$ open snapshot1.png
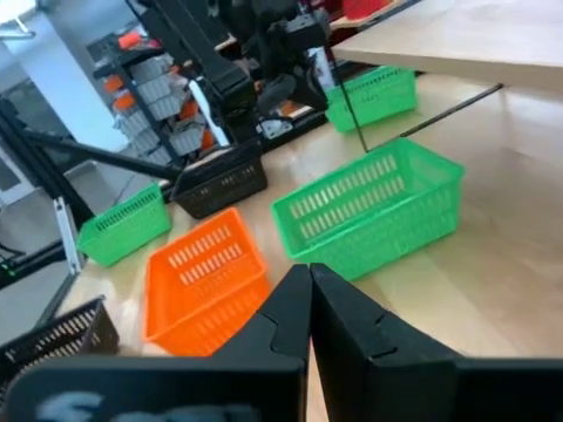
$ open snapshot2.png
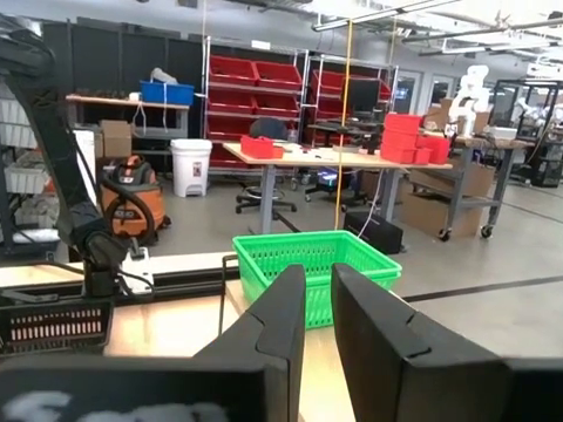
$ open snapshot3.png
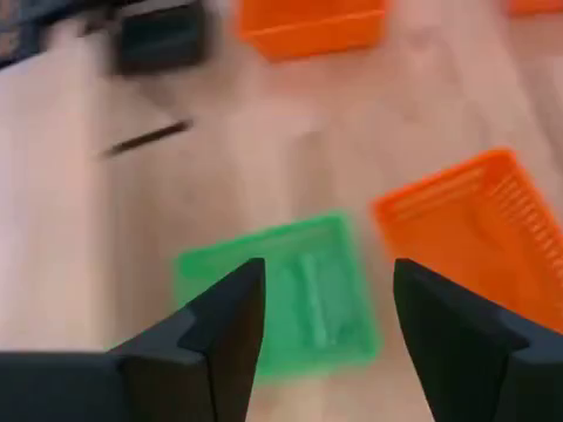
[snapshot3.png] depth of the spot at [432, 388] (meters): 0.08
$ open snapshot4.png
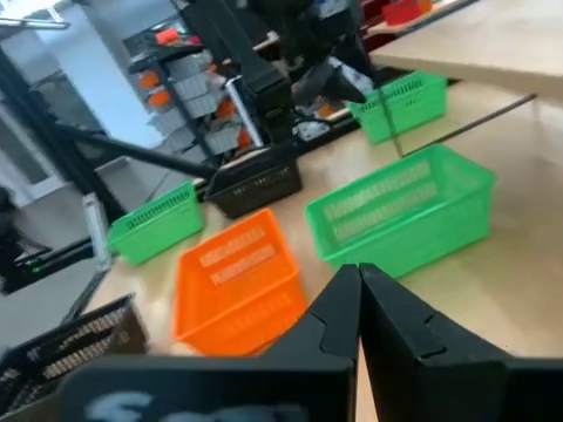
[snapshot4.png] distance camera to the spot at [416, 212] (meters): 0.38
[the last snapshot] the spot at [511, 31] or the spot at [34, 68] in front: spot at [511, 31]
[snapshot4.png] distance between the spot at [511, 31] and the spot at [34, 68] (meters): 5.85
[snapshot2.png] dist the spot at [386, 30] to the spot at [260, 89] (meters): 2.27
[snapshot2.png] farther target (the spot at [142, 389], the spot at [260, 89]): spot at [260, 89]
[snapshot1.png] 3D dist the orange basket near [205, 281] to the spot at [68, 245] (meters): 0.37
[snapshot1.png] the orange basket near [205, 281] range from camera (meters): 0.42
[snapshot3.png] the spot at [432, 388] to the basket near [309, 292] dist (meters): 0.25
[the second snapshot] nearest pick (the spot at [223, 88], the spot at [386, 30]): spot at [223, 88]
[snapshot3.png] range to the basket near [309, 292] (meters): 0.33
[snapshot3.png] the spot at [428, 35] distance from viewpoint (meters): 0.36
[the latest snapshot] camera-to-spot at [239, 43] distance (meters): 0.65
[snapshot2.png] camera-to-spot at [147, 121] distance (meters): 3.66
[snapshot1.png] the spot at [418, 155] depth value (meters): 0.36
